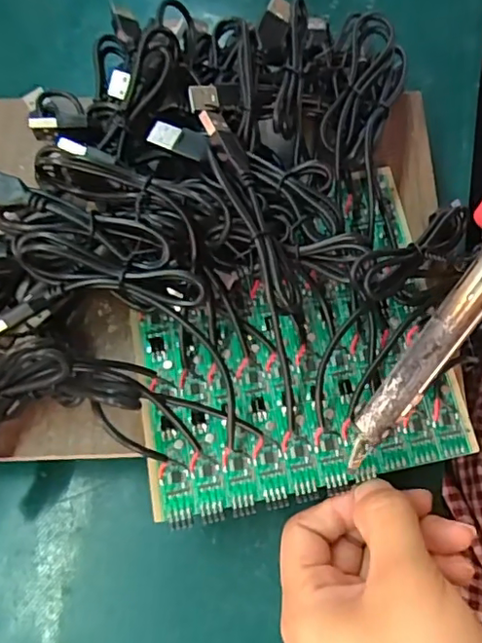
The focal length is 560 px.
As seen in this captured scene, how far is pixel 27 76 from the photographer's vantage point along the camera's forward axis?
0.399 meters

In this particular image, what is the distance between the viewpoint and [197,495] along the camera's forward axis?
23.8 cm

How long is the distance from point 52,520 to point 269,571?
0.347 ft

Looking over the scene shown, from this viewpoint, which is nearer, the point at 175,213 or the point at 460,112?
the point at 175,213

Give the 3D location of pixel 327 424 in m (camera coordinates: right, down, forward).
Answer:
(0.039, 0.046, 0.245)

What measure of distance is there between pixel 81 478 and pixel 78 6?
0.313 metres

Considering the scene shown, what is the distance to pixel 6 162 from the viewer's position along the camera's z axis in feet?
1.052

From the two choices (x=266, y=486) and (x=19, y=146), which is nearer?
(x=266, y=486)

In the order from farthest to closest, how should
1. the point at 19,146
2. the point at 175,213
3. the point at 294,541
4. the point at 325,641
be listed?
the point at 19,146
the point at 175,213
the point at 294,541
the point at 325,641

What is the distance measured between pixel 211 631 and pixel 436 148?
0.954 feet

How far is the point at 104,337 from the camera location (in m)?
0.274

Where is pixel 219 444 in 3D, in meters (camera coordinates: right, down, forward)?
(-0.008, 0.054, 0.246)

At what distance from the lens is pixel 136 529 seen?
26.9cm

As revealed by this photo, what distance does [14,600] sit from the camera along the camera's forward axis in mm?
262

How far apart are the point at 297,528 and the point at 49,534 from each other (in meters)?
0.122

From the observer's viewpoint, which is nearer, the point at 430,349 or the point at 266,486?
the point at 430,349

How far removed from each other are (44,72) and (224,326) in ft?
0.784

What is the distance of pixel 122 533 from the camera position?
269mm

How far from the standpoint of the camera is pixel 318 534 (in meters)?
0.227

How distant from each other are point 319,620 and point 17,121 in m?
0.291

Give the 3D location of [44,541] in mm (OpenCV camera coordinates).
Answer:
(-91, 104, 272)

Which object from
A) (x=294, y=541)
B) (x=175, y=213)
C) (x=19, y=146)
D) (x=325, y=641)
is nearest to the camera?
(x=325, y=641)

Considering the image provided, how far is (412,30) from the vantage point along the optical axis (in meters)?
0.373
